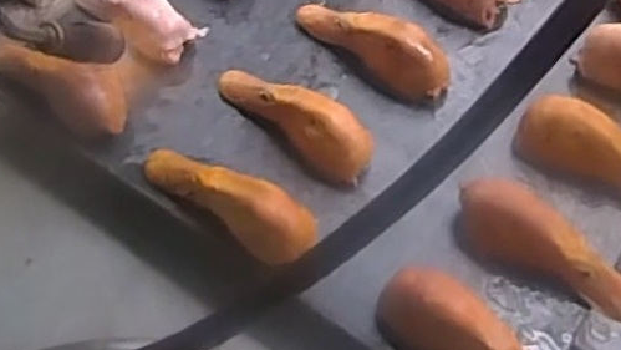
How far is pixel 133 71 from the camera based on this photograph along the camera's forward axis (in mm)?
674

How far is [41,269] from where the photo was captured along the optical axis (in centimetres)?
66.3

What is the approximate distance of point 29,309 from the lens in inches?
25.35

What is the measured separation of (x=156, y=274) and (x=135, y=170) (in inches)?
3.39

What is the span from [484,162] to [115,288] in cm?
30.9

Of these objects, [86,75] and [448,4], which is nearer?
[86,75]

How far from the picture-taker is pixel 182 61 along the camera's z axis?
0.685 m

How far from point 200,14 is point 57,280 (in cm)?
25.8

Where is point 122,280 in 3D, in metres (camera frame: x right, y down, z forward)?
(-0.151, 0.085, 0.653)

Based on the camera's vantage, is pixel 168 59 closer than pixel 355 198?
No

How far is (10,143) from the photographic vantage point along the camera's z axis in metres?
0.719

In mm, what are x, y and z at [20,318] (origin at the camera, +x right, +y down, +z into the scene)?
(-229, 113, 640)

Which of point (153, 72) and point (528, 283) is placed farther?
point (153, 72)

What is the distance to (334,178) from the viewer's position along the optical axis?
622 millimetres

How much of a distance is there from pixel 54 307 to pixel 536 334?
36.6 centimetres

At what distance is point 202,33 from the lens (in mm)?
703

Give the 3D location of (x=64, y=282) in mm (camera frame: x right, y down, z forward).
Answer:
(-200, 87, 656)

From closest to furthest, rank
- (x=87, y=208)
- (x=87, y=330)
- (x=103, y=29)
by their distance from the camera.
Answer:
(x=103, y=29) → (x=87, y=330) → (x=87, y=208)

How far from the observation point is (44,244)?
2.214 feet

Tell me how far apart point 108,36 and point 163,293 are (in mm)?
206

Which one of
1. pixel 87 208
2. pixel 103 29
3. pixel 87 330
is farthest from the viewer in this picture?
pixel 87 208

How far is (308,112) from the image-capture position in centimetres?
59.9

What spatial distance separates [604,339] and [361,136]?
23.9 centimetres
